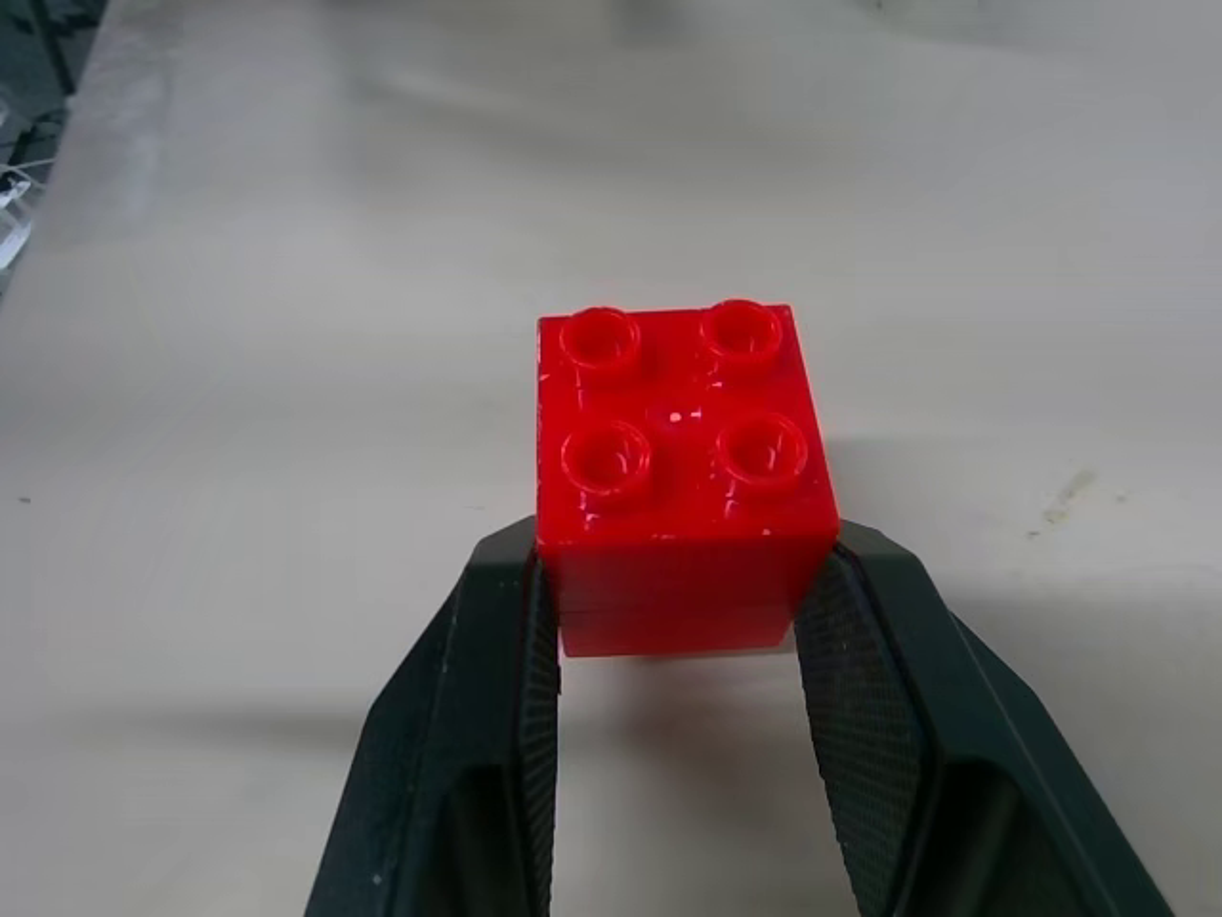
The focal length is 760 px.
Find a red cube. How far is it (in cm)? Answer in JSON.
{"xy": [684, 470], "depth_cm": 7.9}
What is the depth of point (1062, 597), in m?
0.109
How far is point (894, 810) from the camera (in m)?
0.065
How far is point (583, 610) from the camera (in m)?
0.087
